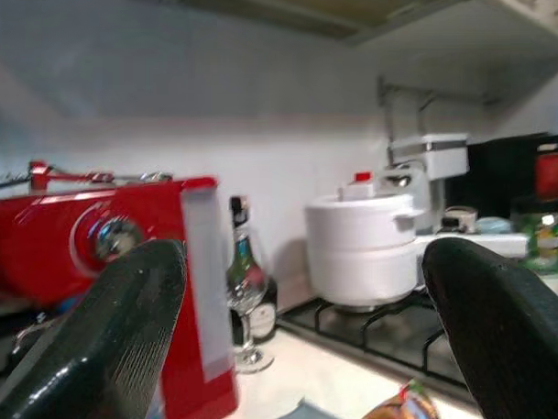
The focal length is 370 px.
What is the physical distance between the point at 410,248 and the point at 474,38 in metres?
0.673

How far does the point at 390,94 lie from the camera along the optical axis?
101.2 centimetres

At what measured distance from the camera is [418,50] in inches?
39.97

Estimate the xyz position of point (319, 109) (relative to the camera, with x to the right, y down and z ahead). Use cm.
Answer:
(9.3, -23.0, 86.4)

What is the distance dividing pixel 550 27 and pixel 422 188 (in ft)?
1.892

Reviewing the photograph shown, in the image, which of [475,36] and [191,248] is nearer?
[191,248]

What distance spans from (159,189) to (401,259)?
401mm

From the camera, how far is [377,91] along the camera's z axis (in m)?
0.979

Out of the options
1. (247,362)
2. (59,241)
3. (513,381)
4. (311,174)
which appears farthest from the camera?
(311,174)

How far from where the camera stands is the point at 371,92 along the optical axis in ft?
3.171

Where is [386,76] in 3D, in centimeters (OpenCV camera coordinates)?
(28.8, -35.6, 100.2)

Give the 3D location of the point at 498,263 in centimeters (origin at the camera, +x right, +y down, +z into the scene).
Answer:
(4.4, 1.1, 7.5)

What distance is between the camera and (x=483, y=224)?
94.9 cm

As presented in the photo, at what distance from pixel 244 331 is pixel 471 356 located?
525 millimetres

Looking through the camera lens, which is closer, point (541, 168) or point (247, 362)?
point (247, 362)

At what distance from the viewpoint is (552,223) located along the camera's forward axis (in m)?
0.757

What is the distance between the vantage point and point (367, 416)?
0.931 feet

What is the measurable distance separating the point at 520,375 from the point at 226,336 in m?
0.412

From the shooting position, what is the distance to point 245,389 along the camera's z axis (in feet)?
1.634

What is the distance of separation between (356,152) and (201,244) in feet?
2.023

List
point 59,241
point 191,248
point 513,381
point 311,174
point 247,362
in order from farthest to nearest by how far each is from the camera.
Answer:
point 311,174
point 247,362
point 191,248
point 59,241
point 513,381

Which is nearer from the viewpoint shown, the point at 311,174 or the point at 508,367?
the point at 508,367

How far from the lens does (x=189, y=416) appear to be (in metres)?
0.400
